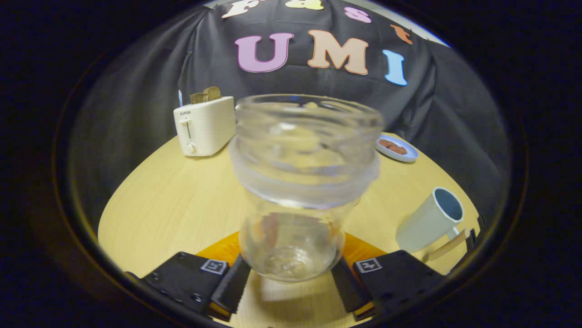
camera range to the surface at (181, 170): 30.2 cm
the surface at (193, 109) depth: 26.0 cm
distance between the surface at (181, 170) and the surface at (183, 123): 13.7 cm
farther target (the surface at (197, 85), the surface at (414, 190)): The surface at (197, 85)
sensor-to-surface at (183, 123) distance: 27.2 cm
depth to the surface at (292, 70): 58.1 cm
